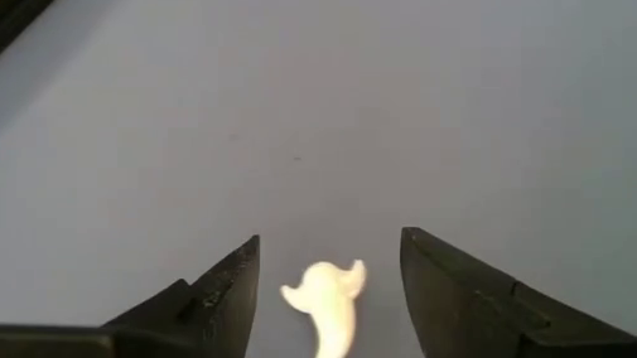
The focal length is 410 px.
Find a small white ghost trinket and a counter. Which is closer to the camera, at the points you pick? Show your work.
Small white ghost trinket: at (324, 309), depth ≈ 12.8 cm
Counter: at (381, 96), depth ≈ 15.9 cm
Compare the depths: 12.8 < 15.9
Answer: small white ghost trinket
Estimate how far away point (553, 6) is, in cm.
16.9
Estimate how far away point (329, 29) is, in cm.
17.1
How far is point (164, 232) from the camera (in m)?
0.145
